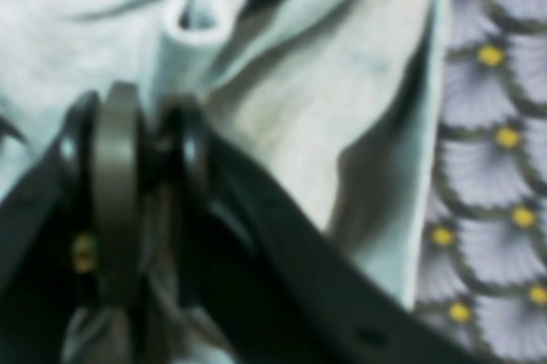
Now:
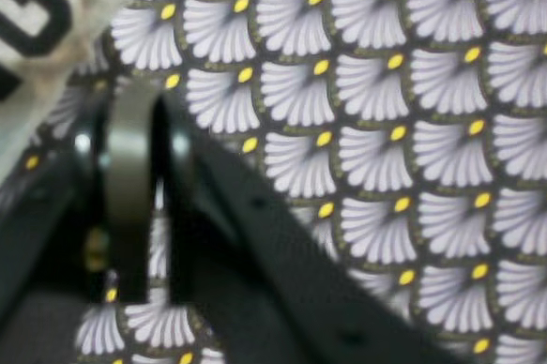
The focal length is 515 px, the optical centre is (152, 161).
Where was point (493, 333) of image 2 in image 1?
[522, 117]
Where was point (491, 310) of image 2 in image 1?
[514, 92]
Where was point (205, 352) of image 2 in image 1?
hidden
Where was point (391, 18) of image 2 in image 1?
out of view
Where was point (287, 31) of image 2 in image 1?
out of view
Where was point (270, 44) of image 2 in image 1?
out of view
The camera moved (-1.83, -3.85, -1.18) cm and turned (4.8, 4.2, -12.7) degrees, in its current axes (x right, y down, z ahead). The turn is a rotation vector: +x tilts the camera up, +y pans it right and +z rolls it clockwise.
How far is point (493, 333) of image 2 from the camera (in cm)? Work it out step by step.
Same point in image 1: (522, 117)
Lens distortion: small
With the camera's turn undone = (522, 117) rotated by (-4.8, -4.2, 12.7) degrees = (465, 236)
Disparity in y = 236 - 333 = -97 px
Pixels from centre = 236 - 161 = 75 px
Depth = (focal length * move down - pixels from centre * move ahead) / disparity = (515 * (-3.85) - 75 * (-1.18)) / (-97) = (-1982.75 - (-88.5)) / (-97) = -1894.25 / (-97) = 19.5 cm
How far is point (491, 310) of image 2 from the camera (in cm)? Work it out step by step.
Same point in image 1: (514, 92)
Lens distortion: small
With the camera's turn undone = (514, 92) rotated by (-4.8, -4.2, 12.7) degrees = (461, 210)
Disparity in y = 210 - 310 = -100 px
Pixels from centre = 210 - 161 = 49 px
Depth = (focal length * move down - pixels from centre * move ahead) / disparity = (515 * (-3.85) - 49 * (-1.18)) / (-100) = (-1982.75 - (-57.82)) / (-100) = -1924.93 / (-100) = 19.2 cm
